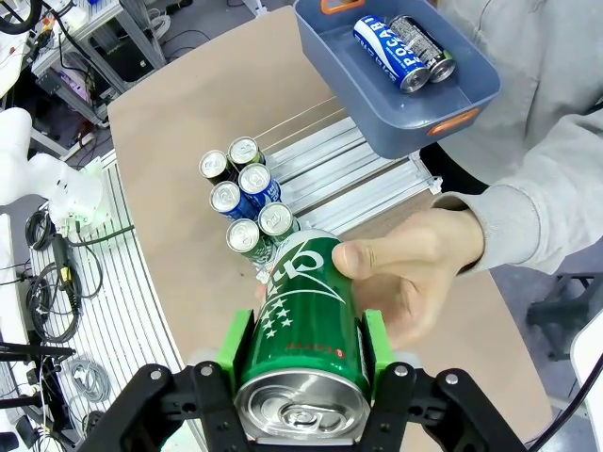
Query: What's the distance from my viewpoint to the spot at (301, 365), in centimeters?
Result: Around 9.7 cm.
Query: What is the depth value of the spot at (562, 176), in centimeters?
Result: Around 25.7 cm.
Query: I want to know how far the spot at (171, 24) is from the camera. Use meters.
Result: Around 2.069 m.
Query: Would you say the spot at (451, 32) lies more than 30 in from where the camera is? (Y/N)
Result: N.
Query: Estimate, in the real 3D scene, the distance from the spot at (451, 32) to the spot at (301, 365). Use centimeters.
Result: Around 47.0 cm.
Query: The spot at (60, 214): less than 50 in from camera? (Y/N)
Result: Y.
